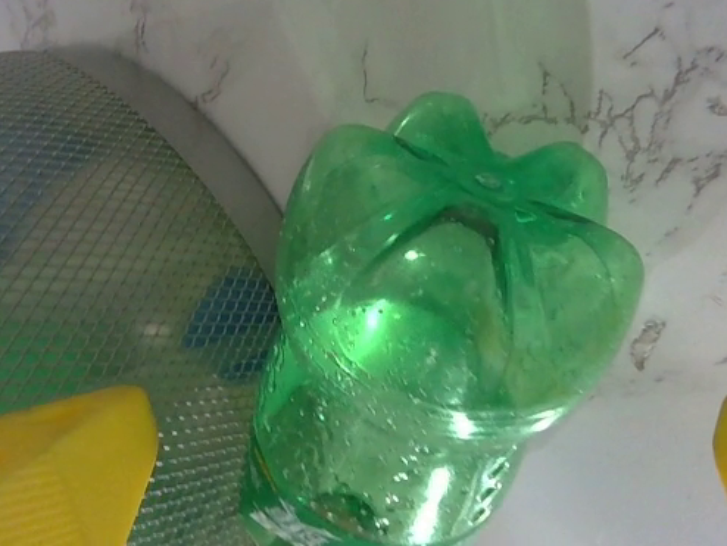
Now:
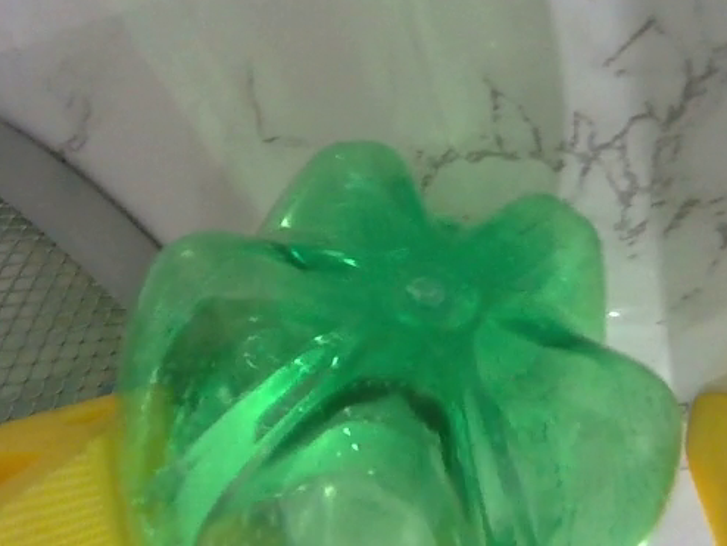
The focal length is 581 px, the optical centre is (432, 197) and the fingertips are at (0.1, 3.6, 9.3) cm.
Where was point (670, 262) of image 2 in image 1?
[658, 206]
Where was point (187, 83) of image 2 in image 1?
[314, 54]
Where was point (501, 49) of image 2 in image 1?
[552, 43]
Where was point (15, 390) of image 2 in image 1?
[158, 265]
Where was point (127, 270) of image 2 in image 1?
[237, 196]
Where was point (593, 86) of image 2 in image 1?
[614, 72]
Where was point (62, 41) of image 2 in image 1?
[218, 15]
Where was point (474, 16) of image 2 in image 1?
[536, 19]
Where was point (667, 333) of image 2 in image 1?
[653, 262]
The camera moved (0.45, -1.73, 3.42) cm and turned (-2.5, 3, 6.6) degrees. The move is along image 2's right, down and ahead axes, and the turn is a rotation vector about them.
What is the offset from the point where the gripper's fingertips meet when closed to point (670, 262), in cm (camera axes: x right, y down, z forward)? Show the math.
In image 1: (658, 206)
Lens distortion: small
Without the rotation = (658, 206) rotated by (2.5, -3, -6.6) degrees = (622, 157)
Disparity in y = 157 - 262 = -105 px
Pixels from centre = 157 - 197 = -40 px
Depth = (focal length * move down - pixels from centre * move ahead) / disparity = (581 * (-1.73) - (-40) * 3.42) / (-105) = (-1005.13 - (-136.8)) / (-105) = -868.33 / (-105) = 8.3 cm
Right of the camera = (x - centre x) * depth / focal length = (670 - 432) * 8.3 / 581 = 3.4 cm
Down from the camera = (y - centre y) * depth / focal length = (262 - 197) * 8.3 / 581 = 0.9 cm
Offset = (right, down, depth) - fingertips = (3.4, 0.9, 8.3) - (0.1, 3.6, 9.3) = (3.3, -2.7, -1.0) cm
If I closed now, would that point be between the fingertips? no
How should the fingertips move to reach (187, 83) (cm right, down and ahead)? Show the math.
In image 1: (314, 54)
Lens distortion: small
Without the rotation = (314, 54) rotated by (2.5, -3, -6.6) degrees = (263, 42)
Disparity in x = 263 - 187 = 76 px
Pixels from centre = 263 - 432 = -169 px
Depth = (focal length * move right - pixels from centre * move ahead) / disparity = (581 * 0.45 - (-169) * 3.42) / 76 = (261.45 - (-577.98)) / 76 = 839.43 / 76 = 11.0 cm
Right of the camera = (x - centre x) * depth / focal length = (187 - 432) * 11.0 / 581 = -4.6 cm
Down from the camera = (y - centre y) * depth / focal length = (83 - 197) * 11.0 / 581 = -2.2 cm
Offset = (right, down, depth) - fingertips = (-4.6, -2.2, 11.0) - (0.1, 3.6, 9.3) = (-4.7, -5.8, 1.7) cm
If I closed now, would that point be between the fingertips? no
